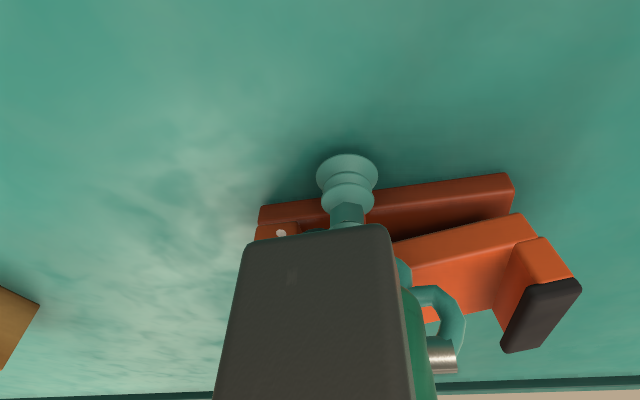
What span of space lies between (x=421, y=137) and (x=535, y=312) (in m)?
0.071

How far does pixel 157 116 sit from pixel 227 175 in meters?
0.036

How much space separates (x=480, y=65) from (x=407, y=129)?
1.22 inches

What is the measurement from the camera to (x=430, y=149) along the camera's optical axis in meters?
0.132

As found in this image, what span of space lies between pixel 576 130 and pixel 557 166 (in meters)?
0.018

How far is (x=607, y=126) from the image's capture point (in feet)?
0.399

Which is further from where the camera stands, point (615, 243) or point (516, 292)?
point (615, 243)

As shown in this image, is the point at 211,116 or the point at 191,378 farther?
the point at 191,378

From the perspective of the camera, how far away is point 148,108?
0.398ft

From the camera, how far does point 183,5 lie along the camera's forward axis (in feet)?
0.311

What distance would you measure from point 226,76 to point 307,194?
6.3 centimetres

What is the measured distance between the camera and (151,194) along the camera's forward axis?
157 mm

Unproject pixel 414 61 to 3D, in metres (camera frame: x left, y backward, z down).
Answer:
(-0.030, -0.105, -0.044)

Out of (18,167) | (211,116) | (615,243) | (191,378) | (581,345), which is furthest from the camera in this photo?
(191,378)

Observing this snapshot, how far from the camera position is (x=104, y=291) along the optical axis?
238 millimetres

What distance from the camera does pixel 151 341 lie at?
1.046 ft

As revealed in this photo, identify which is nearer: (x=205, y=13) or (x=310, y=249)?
(x=310, y=249)

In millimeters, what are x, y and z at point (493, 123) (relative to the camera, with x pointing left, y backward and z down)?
(-63, -122, -28)

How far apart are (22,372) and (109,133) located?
0.484 metres

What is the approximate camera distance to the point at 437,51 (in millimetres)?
103

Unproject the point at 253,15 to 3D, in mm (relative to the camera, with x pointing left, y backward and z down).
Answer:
(19, -96, -53)

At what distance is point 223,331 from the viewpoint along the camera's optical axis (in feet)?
0.962

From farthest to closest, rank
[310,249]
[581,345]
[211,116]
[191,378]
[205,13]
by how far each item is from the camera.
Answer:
[191,378], [581,345], [211,116], [205,13], [310,249]
